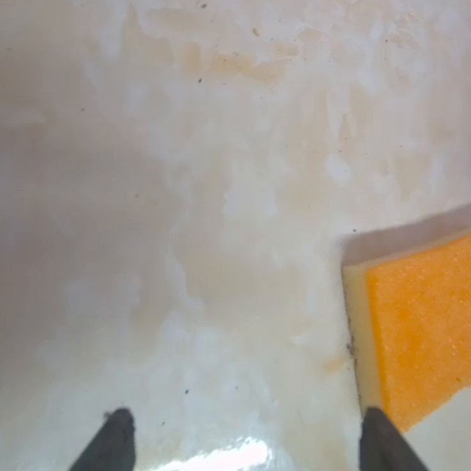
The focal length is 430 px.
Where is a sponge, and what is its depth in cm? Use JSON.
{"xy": [434, 310], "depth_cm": 21.4}
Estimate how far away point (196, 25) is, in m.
0.177
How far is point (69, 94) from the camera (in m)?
0.149
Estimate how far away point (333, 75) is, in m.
0.215
